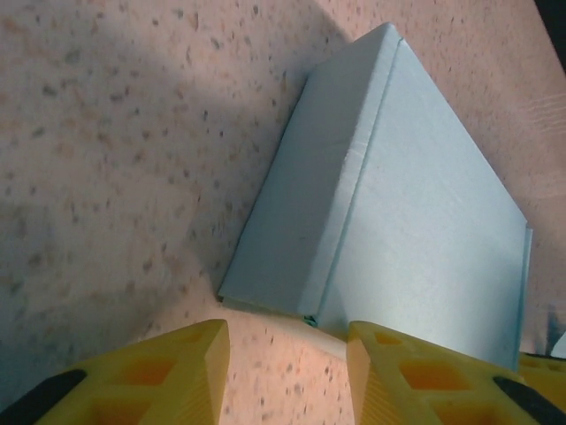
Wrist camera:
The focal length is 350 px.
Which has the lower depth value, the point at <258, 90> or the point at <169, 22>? point at <169, 22>
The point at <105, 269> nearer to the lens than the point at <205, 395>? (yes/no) No
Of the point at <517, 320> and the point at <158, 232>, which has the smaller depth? point at <158, 232>
